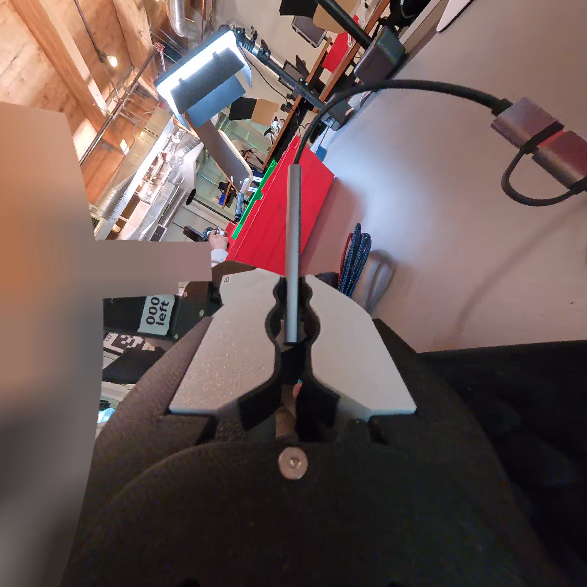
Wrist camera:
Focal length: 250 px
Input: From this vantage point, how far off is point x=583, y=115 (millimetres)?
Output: 128 mm
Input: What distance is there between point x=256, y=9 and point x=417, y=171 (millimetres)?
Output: 6328 mm
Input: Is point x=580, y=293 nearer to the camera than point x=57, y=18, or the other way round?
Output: point x=580, y=293
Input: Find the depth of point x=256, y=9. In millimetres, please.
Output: 4275 mm
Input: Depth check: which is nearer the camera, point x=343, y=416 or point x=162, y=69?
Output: point x=343, y=416
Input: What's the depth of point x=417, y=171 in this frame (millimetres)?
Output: 239 mm
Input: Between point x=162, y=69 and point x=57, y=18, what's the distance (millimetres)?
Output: 2304 mm
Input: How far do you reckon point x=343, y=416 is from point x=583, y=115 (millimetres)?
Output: 196 mm
